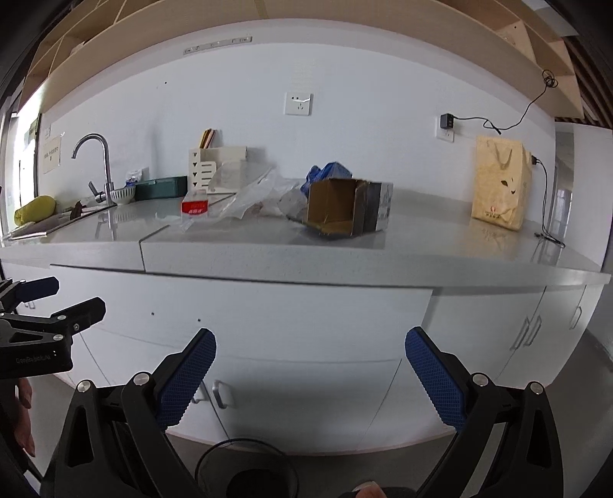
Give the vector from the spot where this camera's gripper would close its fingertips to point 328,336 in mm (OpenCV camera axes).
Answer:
(29, 75, 224)

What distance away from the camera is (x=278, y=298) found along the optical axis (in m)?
0.318

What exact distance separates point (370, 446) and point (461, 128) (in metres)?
1.281

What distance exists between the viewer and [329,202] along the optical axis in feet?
1.237

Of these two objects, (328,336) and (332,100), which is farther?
(332,100)

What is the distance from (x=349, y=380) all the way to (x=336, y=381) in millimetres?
25

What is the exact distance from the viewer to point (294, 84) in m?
0.668

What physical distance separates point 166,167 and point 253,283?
804 millimetres

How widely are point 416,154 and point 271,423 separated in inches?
40.33

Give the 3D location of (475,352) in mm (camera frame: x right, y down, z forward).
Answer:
(383, 201, 417)

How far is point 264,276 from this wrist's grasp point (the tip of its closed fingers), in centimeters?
18.2

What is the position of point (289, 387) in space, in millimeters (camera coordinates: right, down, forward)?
(-39, 245, 427)

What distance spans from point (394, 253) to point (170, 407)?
28.4 centimetres

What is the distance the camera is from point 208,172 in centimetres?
70.8

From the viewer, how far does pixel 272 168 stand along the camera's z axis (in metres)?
0.801

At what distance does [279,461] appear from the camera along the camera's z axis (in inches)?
23.91

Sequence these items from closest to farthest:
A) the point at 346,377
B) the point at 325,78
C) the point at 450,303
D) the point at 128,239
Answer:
the point at 128,239 < the point at 450,303 < the point at 346,377 < the point at 325,78

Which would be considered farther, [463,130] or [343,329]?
[463,130]

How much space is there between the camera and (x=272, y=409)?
46.9cm

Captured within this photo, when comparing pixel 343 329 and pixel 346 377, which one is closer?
pixel 343 329

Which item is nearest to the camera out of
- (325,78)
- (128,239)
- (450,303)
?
(128,239)

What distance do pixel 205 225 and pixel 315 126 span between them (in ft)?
2.015

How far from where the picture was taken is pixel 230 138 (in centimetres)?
74.5

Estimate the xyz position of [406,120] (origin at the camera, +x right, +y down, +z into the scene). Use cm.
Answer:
(37.3, -55.3, 72.3)

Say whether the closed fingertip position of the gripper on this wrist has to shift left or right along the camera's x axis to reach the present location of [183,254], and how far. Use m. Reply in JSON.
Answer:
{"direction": "left", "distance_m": 0.169}

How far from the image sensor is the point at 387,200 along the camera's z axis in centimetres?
36.1

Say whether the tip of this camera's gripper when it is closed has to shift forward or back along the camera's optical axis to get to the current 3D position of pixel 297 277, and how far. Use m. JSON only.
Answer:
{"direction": "forward", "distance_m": 0.172}
